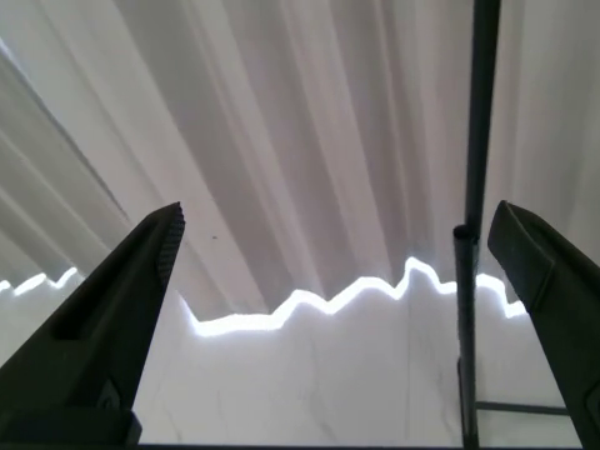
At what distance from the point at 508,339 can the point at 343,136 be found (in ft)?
2.345

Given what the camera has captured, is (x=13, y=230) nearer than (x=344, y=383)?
No

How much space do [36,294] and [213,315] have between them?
2.700ft

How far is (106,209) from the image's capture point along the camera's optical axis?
1.433m

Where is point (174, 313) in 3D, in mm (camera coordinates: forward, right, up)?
(1450, -446, -314)

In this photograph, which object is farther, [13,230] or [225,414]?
[13,230]

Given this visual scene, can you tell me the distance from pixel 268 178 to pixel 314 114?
25.4cm

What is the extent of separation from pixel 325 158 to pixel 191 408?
83.2 centimetres

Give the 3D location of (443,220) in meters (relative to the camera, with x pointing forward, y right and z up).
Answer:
(1.182, 0.416, 0.012)

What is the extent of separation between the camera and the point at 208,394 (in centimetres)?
122.3

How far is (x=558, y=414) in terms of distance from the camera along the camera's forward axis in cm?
96.1

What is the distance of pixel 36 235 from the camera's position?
1585mm

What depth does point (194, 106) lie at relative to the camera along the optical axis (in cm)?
100.7

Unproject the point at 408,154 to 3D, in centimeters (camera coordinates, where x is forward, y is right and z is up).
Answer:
(105.5, 28.0, 18.3)

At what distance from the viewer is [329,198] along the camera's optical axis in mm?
1184

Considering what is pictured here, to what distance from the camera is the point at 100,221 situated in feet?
4.865

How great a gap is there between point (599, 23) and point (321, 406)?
1081mm

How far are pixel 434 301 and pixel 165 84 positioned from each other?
3.139 feet

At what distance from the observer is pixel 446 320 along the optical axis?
3.887 feet

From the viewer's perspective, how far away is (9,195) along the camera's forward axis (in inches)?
56.36

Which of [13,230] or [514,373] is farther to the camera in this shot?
[13,230]
